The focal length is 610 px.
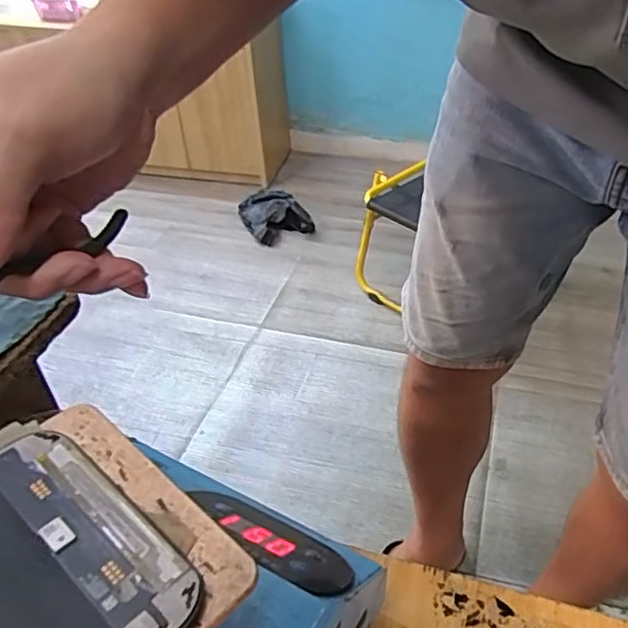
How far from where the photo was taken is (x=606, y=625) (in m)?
0.254

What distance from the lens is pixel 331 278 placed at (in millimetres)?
1628

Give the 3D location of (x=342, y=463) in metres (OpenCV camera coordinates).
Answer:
(0.061, 0.291, 1.196)

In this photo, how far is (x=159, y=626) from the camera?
13.4 cm

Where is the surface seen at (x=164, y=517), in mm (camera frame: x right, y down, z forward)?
(-36, 50, 157)

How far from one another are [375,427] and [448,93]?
0.825 m

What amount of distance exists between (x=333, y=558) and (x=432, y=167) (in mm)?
431

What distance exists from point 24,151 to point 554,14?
24.1 centimetres

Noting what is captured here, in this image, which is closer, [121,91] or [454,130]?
[121,91]

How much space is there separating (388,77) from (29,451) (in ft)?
6.549

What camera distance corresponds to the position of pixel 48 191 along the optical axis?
284 millimetres

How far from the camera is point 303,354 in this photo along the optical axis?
1419 mm

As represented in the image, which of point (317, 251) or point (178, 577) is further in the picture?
point (317, 251)

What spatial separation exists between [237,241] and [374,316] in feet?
1.616

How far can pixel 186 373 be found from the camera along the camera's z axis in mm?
1396

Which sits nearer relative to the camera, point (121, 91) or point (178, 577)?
point (178, 577)

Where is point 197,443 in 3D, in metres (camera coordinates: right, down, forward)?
(-0.223, 0.257, 1.253)

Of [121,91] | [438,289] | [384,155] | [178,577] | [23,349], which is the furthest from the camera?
[384,155]

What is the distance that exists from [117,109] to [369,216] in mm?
1222

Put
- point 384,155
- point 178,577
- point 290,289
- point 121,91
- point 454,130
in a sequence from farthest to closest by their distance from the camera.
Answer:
1. point 384,155
2. point 290,289
3. point 454,130
4. point 121,91
5. point 178,577

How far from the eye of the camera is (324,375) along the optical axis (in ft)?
4.463

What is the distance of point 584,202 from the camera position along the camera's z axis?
52.1cm

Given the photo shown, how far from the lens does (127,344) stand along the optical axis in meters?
1.426
